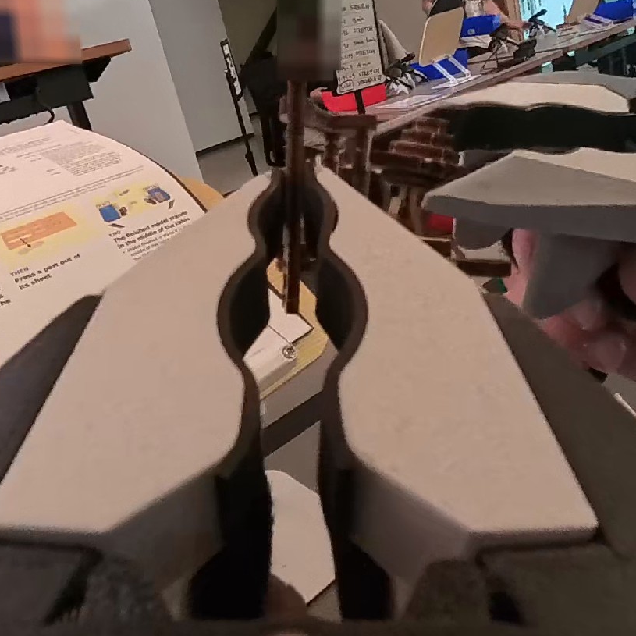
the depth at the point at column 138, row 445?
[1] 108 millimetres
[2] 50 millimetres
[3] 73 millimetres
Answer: 3
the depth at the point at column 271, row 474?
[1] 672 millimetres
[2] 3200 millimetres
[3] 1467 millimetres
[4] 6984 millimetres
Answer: 1
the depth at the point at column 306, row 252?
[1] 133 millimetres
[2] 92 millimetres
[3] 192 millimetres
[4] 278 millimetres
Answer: 1
